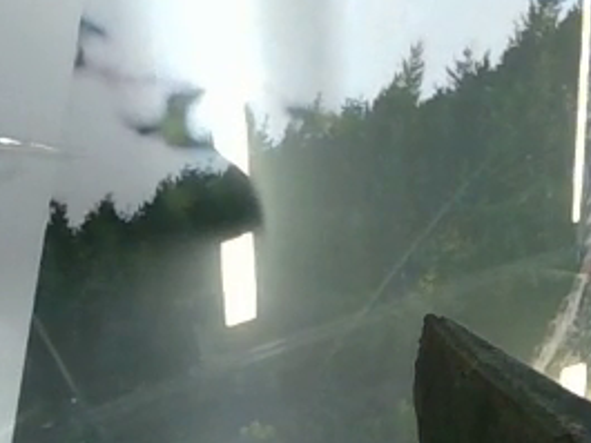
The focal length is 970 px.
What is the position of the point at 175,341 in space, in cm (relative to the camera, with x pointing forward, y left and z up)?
(17.4, 2.2, -2.2)

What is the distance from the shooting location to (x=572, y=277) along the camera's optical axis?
0.710 ft

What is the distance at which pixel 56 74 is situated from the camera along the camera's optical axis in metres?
0.144

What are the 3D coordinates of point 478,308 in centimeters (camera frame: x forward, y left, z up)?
(20.7, -3.7, -1.8)

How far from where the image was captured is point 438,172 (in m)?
0.188

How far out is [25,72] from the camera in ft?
0.465

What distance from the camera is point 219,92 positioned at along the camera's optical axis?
15.9 cm

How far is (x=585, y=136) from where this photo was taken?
0.202m

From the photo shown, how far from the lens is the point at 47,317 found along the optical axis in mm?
160

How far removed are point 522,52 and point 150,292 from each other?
0.271ft

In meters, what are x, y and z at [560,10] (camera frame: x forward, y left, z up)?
(0.187, -0.049, 0.039)

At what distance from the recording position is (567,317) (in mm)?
220

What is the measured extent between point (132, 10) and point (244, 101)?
1.01 inches

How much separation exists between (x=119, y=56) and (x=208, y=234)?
37 mm

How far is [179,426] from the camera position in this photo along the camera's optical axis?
18.2 cm

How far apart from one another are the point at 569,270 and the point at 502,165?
0.034 meters

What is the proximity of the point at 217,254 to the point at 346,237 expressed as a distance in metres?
0.026

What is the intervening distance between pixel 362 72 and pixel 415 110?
15mm
